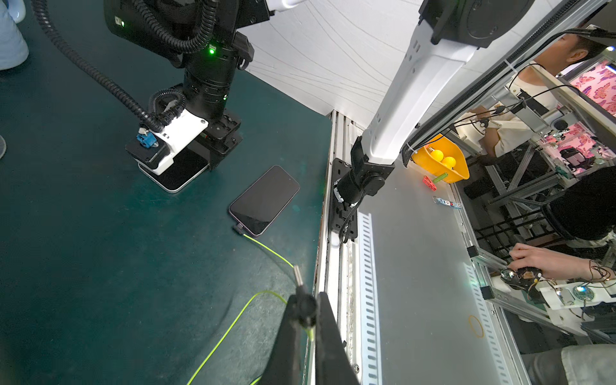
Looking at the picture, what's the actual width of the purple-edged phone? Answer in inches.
3 inches
